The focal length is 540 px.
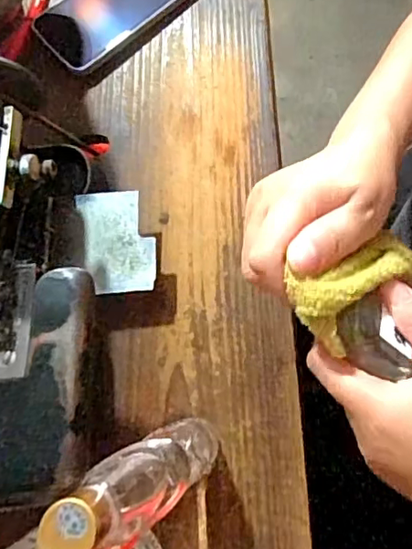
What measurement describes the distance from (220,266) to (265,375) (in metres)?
0.08

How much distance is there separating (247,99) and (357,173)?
16.0 cm

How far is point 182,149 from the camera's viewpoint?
0.42 meters

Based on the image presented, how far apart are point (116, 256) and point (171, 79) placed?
156mm

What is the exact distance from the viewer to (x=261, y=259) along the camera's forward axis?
271 mm

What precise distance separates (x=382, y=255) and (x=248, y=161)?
14.5 centimetres

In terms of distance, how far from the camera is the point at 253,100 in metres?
0.42

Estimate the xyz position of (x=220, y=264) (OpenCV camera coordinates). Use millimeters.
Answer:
(12, -11, 404)

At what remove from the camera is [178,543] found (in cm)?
38.6

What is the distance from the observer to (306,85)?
4.007 ft

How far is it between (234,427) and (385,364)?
0.437 feet

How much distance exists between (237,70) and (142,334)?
216 millimetres

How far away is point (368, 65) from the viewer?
1.24 metres

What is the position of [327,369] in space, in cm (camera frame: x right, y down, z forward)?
(6.4, 4.5, 29.1)

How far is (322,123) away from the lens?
1204 millimetres

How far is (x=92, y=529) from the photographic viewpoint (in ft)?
0.88

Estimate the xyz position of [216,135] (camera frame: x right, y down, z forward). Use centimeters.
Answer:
(0.8, -11.1, 41.8)

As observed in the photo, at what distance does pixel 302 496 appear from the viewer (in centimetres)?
37.7
